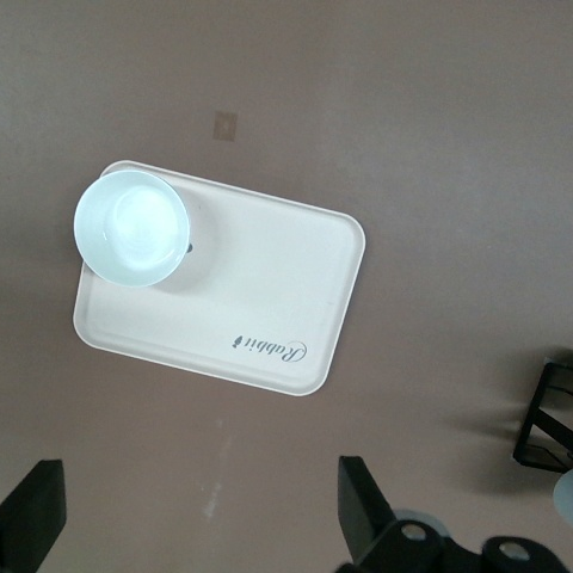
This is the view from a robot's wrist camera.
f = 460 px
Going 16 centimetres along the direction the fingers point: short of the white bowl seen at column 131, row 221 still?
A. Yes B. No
A.
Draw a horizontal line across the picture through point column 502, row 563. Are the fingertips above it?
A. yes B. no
A.
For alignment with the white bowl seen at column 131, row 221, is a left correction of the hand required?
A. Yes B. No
A.
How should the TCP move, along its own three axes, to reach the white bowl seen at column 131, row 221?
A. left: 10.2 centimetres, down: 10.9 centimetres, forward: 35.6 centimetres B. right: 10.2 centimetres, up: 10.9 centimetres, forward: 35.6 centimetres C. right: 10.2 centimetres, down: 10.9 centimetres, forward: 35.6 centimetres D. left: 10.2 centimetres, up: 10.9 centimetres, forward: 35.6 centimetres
D.
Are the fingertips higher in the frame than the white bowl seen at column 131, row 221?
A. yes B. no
B.
